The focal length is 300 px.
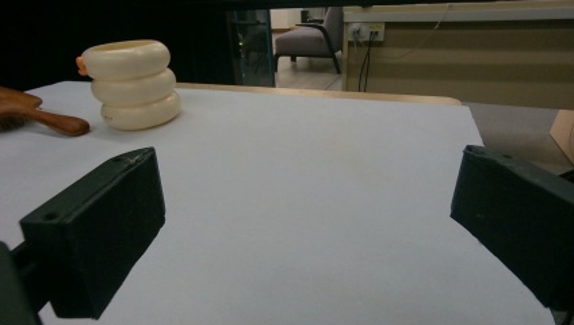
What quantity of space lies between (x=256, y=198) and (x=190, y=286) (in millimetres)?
87

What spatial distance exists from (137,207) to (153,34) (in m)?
1.533

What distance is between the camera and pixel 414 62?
1405 millimetres

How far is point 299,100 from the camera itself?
44.4cm

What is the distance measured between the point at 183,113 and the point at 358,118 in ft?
0.815

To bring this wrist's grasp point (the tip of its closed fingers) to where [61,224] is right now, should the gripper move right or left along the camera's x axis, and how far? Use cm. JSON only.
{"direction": "left", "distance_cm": 5.0}

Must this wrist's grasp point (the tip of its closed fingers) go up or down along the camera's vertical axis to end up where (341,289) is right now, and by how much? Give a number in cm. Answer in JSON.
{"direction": "down", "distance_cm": 6.3}

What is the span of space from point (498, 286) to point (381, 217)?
0.247 feet

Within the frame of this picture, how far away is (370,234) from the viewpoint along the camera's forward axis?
0.194m

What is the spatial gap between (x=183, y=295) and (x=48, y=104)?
0.516m

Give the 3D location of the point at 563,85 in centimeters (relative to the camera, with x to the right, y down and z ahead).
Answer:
(114.7, -31.5, 121.1)

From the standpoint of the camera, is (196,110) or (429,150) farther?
(196,110)

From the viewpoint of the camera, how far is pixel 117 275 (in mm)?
68

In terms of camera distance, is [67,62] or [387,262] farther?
[67,62]

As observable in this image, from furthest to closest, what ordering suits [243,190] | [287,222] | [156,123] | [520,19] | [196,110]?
1. [520,19]
2. [196,110]
3. [156,123]
4. [243,190]
5. [287,222]

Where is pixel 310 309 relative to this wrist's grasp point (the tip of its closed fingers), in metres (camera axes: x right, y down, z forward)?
(0.004, 0.070, 0.039)

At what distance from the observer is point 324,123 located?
0.360 metres

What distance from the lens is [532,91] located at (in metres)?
1.256

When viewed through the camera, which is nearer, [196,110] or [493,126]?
[196,110]

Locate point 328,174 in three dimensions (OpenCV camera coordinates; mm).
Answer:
(37, 11, 263)

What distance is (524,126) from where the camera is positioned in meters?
1.899

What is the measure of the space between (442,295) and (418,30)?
1472mm

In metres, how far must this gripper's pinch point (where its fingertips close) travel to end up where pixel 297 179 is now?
0.147

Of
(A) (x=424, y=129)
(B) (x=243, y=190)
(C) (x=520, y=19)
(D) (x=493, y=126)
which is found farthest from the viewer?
(D) (x=493, y=126)

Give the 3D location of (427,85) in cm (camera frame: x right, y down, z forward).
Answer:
(68.1, -36.9, 142.0)

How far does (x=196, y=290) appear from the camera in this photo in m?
0.166

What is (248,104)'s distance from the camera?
444 millimetres
